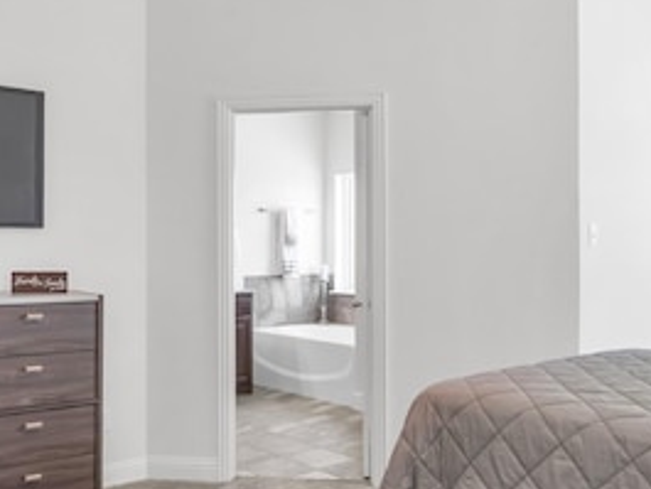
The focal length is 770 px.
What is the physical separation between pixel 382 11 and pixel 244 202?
10.6 feet

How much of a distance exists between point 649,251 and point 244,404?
10.1ft

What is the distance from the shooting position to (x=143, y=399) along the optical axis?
3978mm

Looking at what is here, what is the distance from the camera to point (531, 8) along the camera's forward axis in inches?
154

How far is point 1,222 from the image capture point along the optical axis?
3423 mm

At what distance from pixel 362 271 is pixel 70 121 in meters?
1.67

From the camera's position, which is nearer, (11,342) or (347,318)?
(11,342)

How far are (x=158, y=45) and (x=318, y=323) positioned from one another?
3694 millimetres

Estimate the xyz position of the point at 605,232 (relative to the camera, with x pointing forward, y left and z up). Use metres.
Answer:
(4.07, -1.40, 0.06)

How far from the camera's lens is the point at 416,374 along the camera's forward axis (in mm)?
3970

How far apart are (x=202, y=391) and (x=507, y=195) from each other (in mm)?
1836

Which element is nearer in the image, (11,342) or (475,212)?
(11,342)

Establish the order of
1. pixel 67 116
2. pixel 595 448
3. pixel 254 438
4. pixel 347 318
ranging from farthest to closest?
pixel 347 318 > pixel 254 438 > pixel 67 116 > pixel 595 448

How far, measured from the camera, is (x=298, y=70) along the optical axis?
3971 millimetres

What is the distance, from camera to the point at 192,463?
3.97 metres

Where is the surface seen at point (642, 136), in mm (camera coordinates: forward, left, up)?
(4357, -1687, 581)

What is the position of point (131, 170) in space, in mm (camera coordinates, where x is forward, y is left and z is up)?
(3930, 1018, 383)

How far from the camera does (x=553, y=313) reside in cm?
387

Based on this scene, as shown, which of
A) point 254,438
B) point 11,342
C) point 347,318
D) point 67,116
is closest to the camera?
point 11,342

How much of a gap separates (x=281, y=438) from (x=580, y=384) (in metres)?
2.89

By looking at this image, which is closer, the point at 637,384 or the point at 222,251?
the point at 637,384

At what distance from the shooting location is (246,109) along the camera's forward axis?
3.97 meters

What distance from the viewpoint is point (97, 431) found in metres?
3.30
